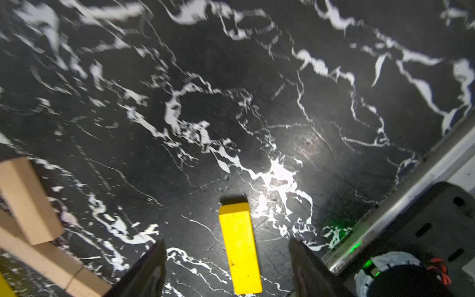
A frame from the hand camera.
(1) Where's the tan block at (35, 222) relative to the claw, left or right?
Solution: left
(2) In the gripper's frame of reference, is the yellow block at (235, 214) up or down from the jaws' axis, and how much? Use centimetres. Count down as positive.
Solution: 3.5
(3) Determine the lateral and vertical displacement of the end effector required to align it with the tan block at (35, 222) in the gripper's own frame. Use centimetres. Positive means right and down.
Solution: -21.6, 5.9
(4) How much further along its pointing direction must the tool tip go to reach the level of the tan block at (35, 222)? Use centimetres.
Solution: 6.6
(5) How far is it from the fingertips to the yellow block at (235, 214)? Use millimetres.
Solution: 64
